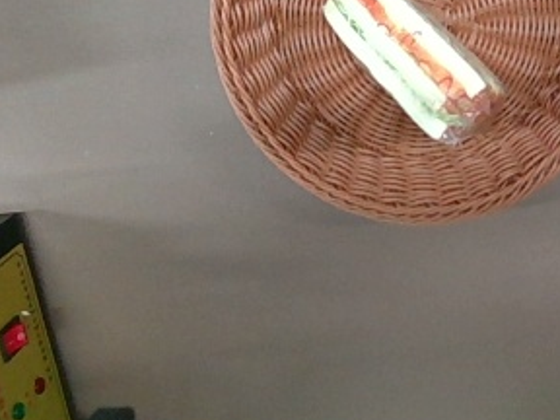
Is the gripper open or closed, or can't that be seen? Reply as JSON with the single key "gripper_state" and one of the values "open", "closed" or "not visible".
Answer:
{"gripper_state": "not visible"}
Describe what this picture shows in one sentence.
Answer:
A plastic-wrapped sandwich lies in a round brown wicker basket on a plain grey surface, with part of a yellow and black panel bearing a red switch at the lower left.
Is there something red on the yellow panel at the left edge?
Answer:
Yes, there is.
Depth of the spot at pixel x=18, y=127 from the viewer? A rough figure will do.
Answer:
65cm
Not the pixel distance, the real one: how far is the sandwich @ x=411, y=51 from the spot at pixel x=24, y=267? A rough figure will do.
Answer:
38cm
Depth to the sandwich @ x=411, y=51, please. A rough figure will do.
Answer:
47cm
